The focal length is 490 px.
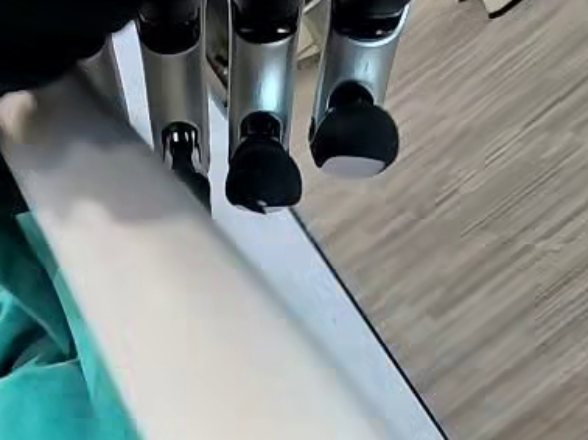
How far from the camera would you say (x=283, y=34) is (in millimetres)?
114

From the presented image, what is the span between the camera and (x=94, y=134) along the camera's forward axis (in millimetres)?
87

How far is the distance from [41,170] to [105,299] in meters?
0.03

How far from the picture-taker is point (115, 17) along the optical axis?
67 mm

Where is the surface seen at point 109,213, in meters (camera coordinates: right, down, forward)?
(-0.030, -0.001, 0.076)

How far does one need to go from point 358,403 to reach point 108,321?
37mm

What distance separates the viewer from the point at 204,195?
0.388 feet

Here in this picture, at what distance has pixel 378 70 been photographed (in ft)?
0.39

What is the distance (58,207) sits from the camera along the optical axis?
79 mm

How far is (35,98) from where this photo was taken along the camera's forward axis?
94 millimetres

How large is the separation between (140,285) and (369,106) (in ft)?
0.25

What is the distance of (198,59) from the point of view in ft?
0.38

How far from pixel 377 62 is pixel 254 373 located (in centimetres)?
8.2

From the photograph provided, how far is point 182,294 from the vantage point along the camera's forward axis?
6.7cm

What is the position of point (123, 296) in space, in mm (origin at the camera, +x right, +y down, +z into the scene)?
(-25, 11, 69)

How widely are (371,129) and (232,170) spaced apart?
0.03 m

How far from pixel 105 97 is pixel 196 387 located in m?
0.06

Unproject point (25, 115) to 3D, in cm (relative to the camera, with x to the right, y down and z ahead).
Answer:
(-5.2, -2.1, 9.2)
